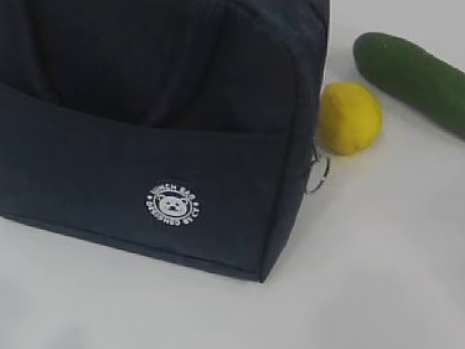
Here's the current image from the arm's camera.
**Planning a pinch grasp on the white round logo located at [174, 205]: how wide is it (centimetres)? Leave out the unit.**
3.5

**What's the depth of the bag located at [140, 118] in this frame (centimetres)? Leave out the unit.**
35.2

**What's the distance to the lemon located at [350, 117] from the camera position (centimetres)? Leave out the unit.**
48.6

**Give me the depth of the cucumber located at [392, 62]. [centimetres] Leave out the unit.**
53.0

